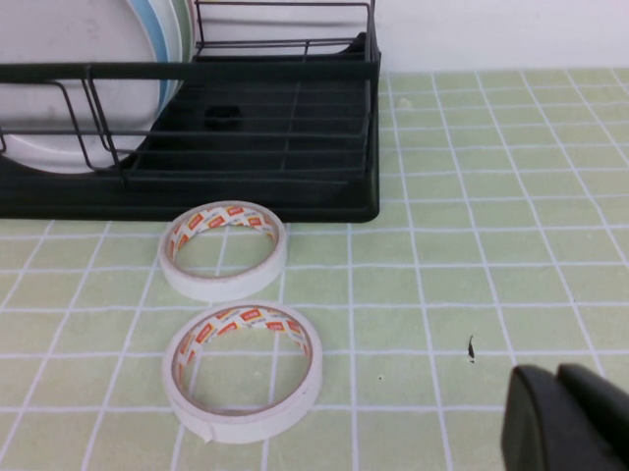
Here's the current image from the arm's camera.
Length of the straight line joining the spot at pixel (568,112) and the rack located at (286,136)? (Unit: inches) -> 11.6 inches or so.
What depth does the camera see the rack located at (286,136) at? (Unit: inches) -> 20.6 inches, roughly.
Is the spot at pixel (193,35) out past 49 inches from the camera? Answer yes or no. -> no
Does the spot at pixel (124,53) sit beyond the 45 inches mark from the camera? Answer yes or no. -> no
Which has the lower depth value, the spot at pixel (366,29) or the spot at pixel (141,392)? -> Pretty sure it's the spot at pixel (141,392).
